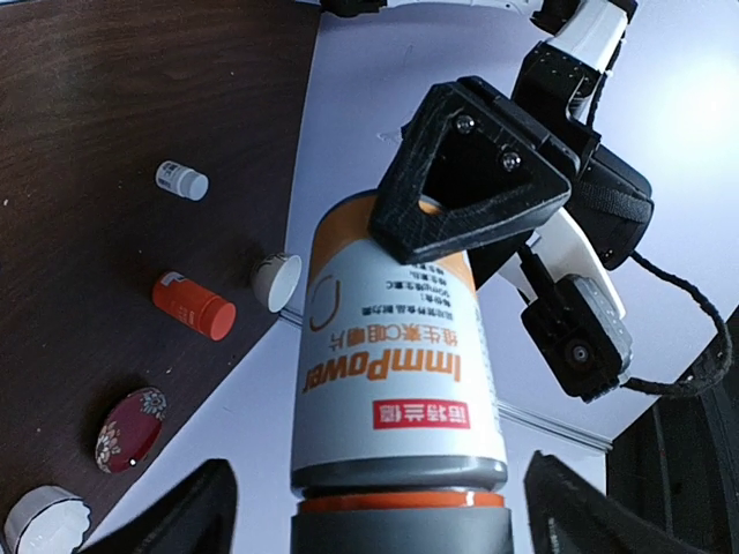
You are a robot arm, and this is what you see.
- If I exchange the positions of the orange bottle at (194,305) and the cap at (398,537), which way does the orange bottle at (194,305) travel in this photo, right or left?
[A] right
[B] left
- [A]
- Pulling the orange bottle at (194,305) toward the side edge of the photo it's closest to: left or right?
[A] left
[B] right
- [A]
